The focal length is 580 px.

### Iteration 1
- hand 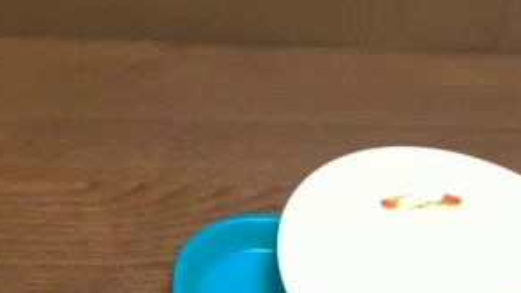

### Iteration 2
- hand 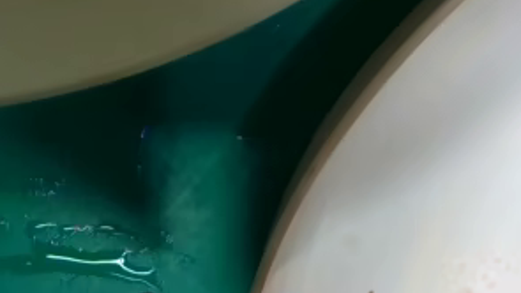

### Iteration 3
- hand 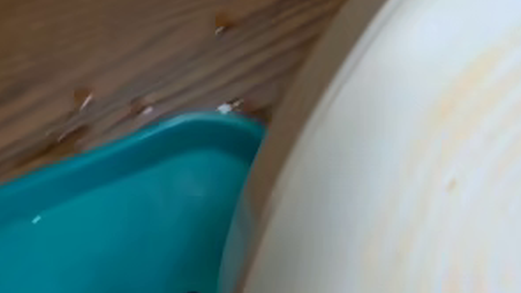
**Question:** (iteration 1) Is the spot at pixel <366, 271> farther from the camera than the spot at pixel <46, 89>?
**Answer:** no

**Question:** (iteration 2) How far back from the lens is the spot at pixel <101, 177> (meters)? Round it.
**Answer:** Estimated at 0.10 m.

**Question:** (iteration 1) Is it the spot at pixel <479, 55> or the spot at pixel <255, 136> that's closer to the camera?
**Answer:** The closer one is the spot at pixel <255, 136>.

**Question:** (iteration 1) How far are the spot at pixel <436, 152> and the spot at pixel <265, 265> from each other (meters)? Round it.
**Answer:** approx 0.13 m

